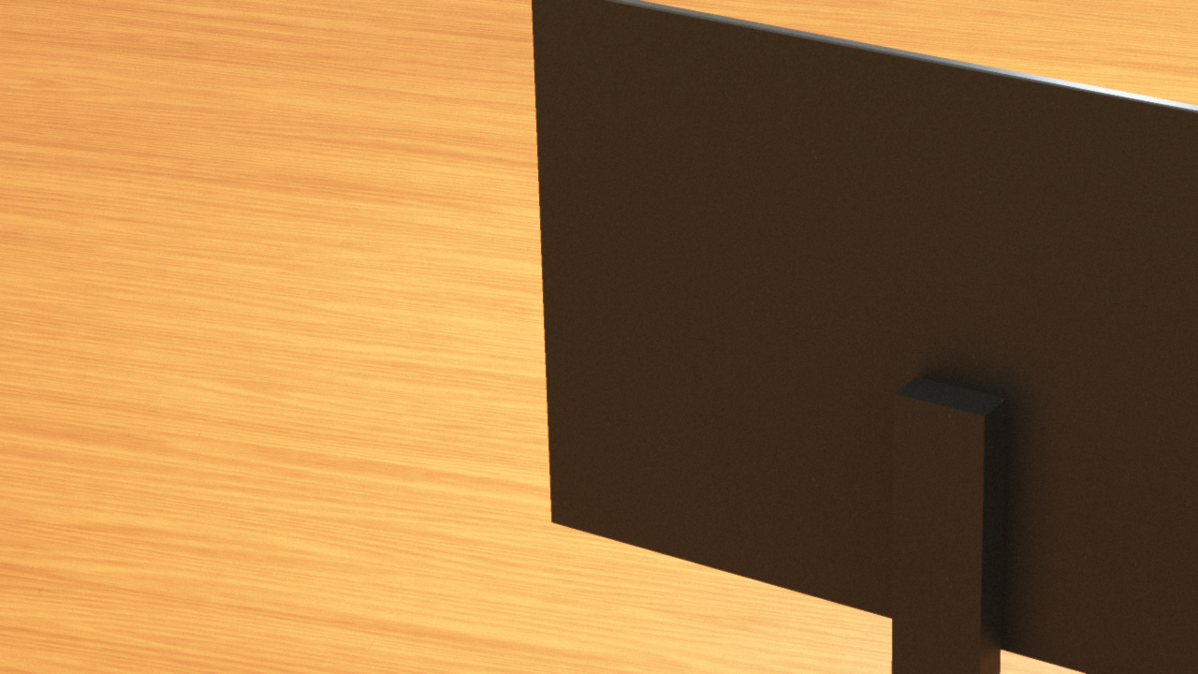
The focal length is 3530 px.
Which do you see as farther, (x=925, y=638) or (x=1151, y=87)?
(x=1151, y=87)

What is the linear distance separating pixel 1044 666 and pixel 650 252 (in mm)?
402

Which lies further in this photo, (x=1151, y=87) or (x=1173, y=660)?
(x=1151, y=87)

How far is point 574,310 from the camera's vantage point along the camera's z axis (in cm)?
204.4

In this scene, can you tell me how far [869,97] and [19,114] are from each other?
55.09 inches

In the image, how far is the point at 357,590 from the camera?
230.4 centimetres

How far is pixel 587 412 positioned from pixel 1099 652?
33.8 cm

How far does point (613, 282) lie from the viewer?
6.627ft

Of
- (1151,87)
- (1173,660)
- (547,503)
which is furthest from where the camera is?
(1151,87)

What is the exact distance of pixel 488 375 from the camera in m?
2.595

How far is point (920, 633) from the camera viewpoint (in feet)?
6.417

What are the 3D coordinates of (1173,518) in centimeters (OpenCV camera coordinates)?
(30.3, 9.6, 186.7)

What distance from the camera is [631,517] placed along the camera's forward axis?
6.819 feet

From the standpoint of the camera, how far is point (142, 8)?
11.013 ft

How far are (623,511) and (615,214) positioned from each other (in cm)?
18.9

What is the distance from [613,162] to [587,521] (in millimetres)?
236

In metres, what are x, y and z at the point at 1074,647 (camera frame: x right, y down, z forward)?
(0.260, 0.170, 1.934)

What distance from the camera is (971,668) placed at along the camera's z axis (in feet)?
6.382

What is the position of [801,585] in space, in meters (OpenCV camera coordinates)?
(0.116, 0.142, 2.025)

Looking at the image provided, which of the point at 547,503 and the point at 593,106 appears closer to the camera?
the point at 593,106

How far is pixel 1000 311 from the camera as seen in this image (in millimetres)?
1879

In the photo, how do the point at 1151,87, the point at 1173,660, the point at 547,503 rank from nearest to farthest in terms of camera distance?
the point at 1173,660, the point at 547,503, the point at 1151,87

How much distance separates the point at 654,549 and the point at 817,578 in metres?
0.111
